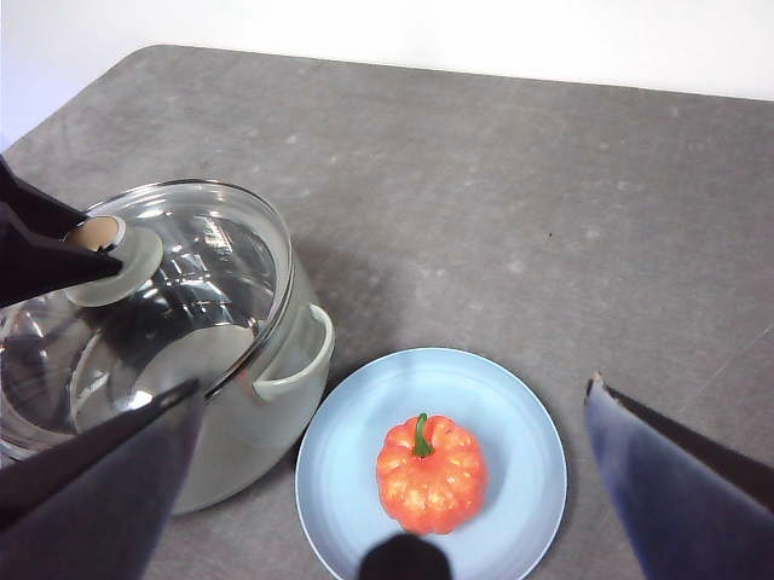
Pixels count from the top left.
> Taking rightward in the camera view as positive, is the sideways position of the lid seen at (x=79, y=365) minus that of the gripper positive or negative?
Negative.
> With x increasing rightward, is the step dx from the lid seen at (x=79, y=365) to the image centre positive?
Yes.
